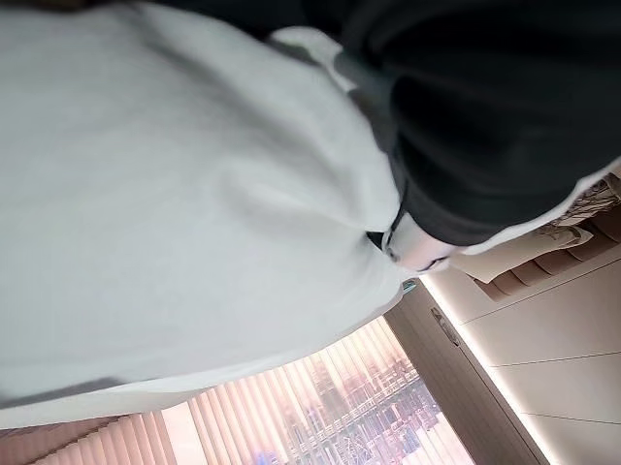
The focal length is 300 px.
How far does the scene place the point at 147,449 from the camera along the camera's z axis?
2.042m

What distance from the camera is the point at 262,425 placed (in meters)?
2.211

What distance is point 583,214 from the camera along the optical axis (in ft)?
3.111

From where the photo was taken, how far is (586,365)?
1.304 m

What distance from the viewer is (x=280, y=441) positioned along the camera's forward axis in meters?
2.185
